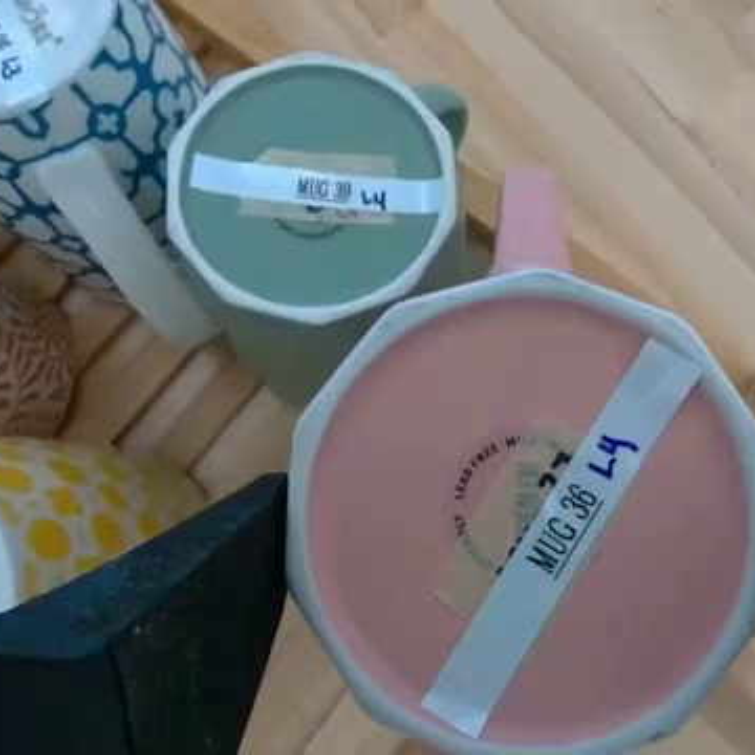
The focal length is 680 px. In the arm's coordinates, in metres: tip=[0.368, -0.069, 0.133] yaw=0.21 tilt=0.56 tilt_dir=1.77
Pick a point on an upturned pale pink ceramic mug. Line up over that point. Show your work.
Upturned pale pink ceramic mug: pixel (533, 523)
Spot straight below the gripper: (533, 499)
Offset right in the image ≈ -0.001 m
Offset up in the image ≈ -0.004 m
Image right, in the arm's axes = (cos(yaw), sin(yaw)) = (cos(0.21), sin(0.21)) = (0.978, 0.208)
Image up, in the arm's axes = (-sin(yaw), cos(yaw)) = (-0.208, 0.978)
Move = offset right × image right + offset up × image up = -0.001 × (0.978, 0.208) + (-0.004) × (-0.208, 0.978) = (0.000, -0.004) m
Goal = tip + move = (0.368, -0.069) + (0.000, -0.004) = (0.368, -0.073) m
Length of the move = √(0.000² + (-0.004)²) = 0.004 m
Lined up before moving (within 0.02 m)? 0.004 < 0.02, so yes
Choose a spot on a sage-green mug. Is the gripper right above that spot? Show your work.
Sage-green mug: pixel (315, 200)
Spot straight below the gripper: (533, 499)
Offset right in the image ≈ -0.046 m
Offset up in the image ≈ 0.069 m
Image right, in the arm's axes = (cos(yaw), sin(yaw)) = (cos(0.21), sin(0.21)) = (0.978, 0.208)
Image up, in the arm's axes = (-sin(yaw), cos(yaw)) = (-0.208, 0.978)
Move = offset right × image right + offset up × image up = -0.046 × (0.978, 0.208) + 0.069 × (-0.208, 0.978) = (-0.059, 0.058) m
Goal = tip + move = (0.368, -0.069) + (-0.059, 0.058) = (0.309, -0.011) m
Length of the move = √((-0.059)² + 0.058²) = 0.083 m
Lined up (within 0.02 m)? 0.083 ≥ 0.02, so no
